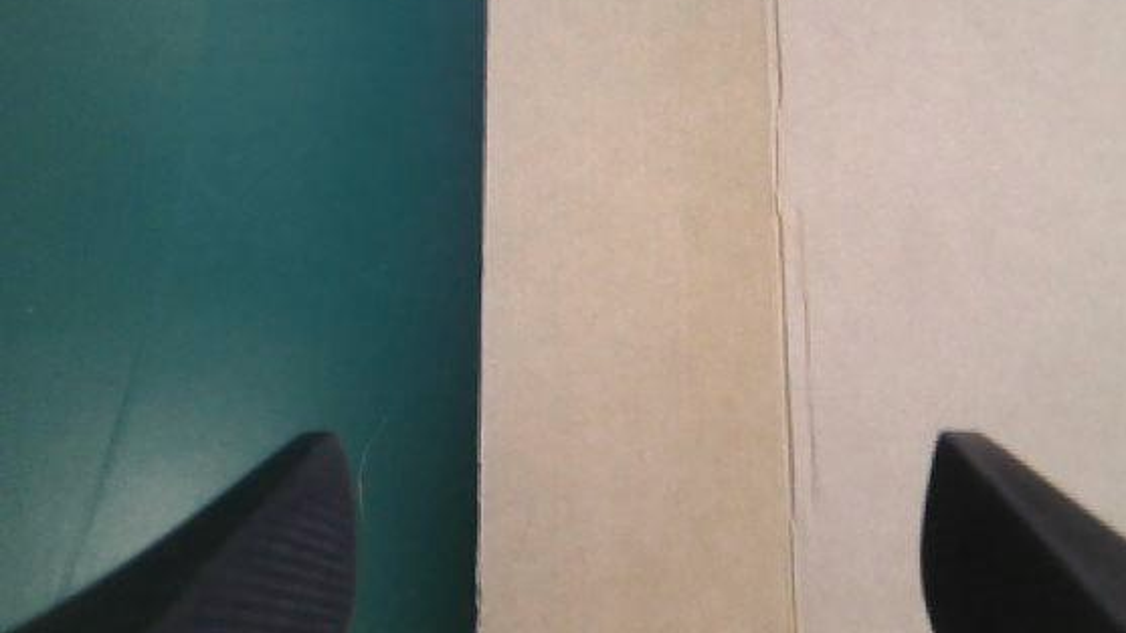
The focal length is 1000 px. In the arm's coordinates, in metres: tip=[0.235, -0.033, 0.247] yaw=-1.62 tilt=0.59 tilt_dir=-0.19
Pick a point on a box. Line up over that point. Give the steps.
Box: at (1011, 170)
Where the gripper would land: (591, 482)
Gap right in the image ≈ 0.137 m
Gap up in the image ≈ 0.094 m
Image right, in the arm's axes = (cos(yaw), sin(yaw)) = (cos(-1.62), sin(-1.62)) = (-0.049, -0.999)
Image up, in the arm's axes = (-sin(yaw), cos(yaw)) = (0.999, -0.049)
Move = gap right × image right + gap up × image up = 0.137 × (-0.049, -0.999) + 0.094 × (0.999, -0.049) = (0.087, -0.141) m
Target = tip + move = (0.235, -0.033) + (0.087, -0.141) = (0.322, -0.174) m
Distance to move = √(0.087² + (-0.141)²) = 0.166 m
Lined up already (within 0.02 m)? 0.166 ≥ 0.02, so no
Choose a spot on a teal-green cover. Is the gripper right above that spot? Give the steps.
Teal-green cover: at (225, 114)
Where the gripper would land: (591, 482)
Gap right in the image ≈ -0.111 m
Gap up in the image ≈ 0.116 m
Image right, in the arm's axes = (cos(yaw), sin(yaw)) = (cos(-1.62), sin(-1.62)) = (-0.049, -0.999)
Image up, in the arm's axes = (-sin(yaw), cos(yaw)) = (0.999, -0.049)
Move = gap right × image right + gap up × image up = -0.111 × (-0.049, -0.999) + 0.116 × (0.999, -0.049) = (0.121, 0.105) m
Target = tip + move = (0.235, -0.033) + (0.121, 0.105) = (0.356, 0.072) m
Distance to move = √(0.121² + 0.105²) = 0.160 m
Lined up (within 0.02 m)? 0.160 ≥ 0.02, so no
